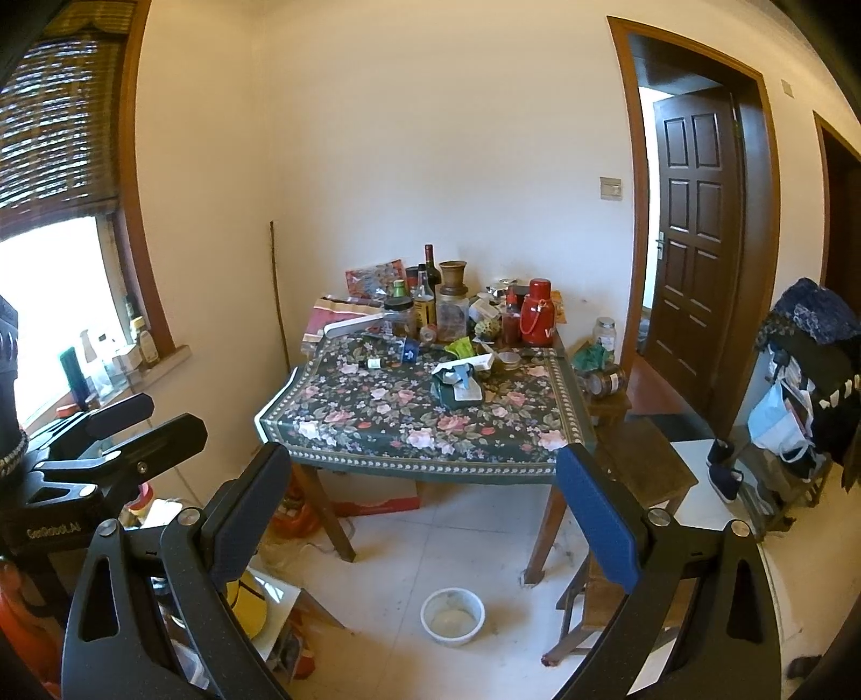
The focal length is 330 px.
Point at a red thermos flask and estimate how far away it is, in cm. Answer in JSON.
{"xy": [538, 320], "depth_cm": 87.8}
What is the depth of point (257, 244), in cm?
123.1
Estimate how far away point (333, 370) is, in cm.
91.0
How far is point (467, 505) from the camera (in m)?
1.270
